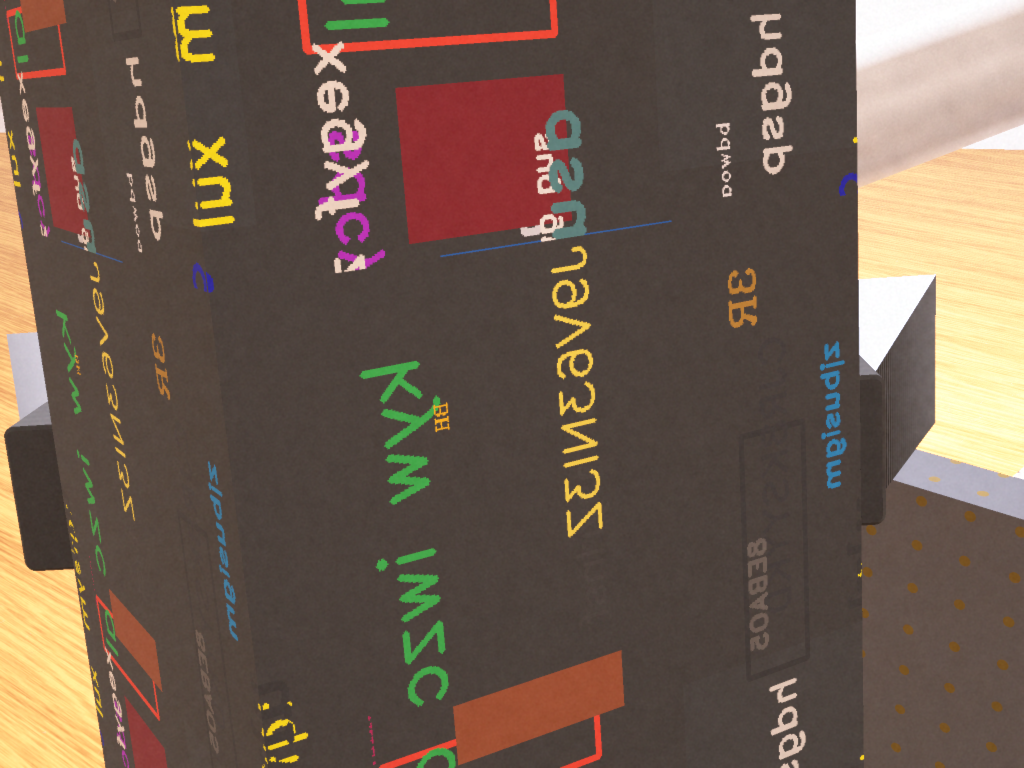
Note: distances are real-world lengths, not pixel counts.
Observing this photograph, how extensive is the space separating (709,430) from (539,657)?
0.089 ft

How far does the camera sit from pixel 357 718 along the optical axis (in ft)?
0.38

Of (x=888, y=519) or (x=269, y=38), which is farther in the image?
(x=888, y=519)

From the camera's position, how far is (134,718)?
15.7 cm

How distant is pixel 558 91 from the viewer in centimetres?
11.7

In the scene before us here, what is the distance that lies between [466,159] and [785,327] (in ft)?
0.13

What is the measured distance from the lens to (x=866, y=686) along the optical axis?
373 millimetres

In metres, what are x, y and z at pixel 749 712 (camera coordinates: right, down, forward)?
(0.025, 0.034, 0.141)

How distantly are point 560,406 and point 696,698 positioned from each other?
0.04 meters

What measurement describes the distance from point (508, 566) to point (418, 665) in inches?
0.47

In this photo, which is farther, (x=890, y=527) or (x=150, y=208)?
(x=890, y=527)

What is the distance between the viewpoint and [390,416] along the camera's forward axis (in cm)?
11.4

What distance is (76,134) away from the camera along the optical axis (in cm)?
13.0

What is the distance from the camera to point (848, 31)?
5.20 inches

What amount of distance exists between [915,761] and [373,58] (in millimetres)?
316

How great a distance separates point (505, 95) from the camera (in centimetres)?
11.4

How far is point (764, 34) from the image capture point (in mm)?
127

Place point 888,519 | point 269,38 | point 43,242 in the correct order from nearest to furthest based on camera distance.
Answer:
1. point 269,38
2. point 43,242
3. point 888,519

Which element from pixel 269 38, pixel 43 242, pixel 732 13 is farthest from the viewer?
pixel 43 242

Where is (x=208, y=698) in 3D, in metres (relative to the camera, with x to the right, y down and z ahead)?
(-0.028, 0.029, 0.126)

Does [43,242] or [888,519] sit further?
[888,519]

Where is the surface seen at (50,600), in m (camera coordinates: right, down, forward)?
(-0.628, 0.295, 1.850)

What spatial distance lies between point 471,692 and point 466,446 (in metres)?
0.02
